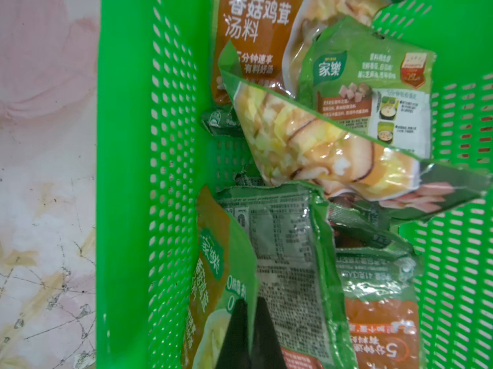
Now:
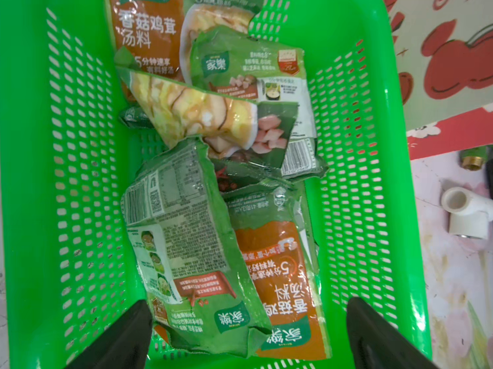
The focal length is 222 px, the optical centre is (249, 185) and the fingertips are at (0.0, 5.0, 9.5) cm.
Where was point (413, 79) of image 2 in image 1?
out of view
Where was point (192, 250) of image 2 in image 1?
[283, 320]
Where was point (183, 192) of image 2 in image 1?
[282, 250]
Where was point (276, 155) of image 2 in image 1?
[402, 211]
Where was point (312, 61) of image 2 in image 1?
[442, 70]
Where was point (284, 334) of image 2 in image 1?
out of view
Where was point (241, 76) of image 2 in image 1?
[354, 85]
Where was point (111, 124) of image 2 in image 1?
[193, 128]
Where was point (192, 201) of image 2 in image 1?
[292, 264]
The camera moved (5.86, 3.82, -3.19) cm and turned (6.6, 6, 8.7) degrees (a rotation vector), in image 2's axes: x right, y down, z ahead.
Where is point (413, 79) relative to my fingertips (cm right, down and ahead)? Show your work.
Match in image 1: out of view, so can't triangulate
Estimated depth: about 19.6 cm
Right of the camera: about 14.6 cm
Down from the camera: about -8.8 cm
From the fingertips = (right, down, depth) - fingertips = (14.6, -8.8, 19.6) - (0.0, 5.0, 9.5) = (14.6, -13.8, 10.1) cm
Between the fingers? no
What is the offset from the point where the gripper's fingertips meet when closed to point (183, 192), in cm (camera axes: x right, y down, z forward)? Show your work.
Match in image 1: (282, 250)
Lens distortion: small
With the camera's turn undone = (282, 250) rotated by (-6.6, -6, -8.7) degrees = (271, 274)
Parallax in x = 271 - 183 = 88 px
Pixels from centre = 271 - 249 = 22 px
Depth = (focal length * move right - pixels from centre * move ahead) / parallax = (222 * 5.86 - 22 * (-3.19)) / 88 = (1300.92 - (-70.18)) / 88 = 1371.1 / 88 = 15.6 cm
Right of the camera = (x - centre x) * depth / focal length = (183 - 249) * 15.6 / 222 = -4.6 cm
Down from the camera = (y - centre y) * depth / focal length = (192 - 185) * 15.6 / 222 = 0.5 cm
From the fingertips = (right, down, depth) - fingertips = (-4.6, 0.5, 15.6) - (0.0, 5.0, 9.5) = (-4.6, -4.5, 6.1) cm
Between the fingers? no
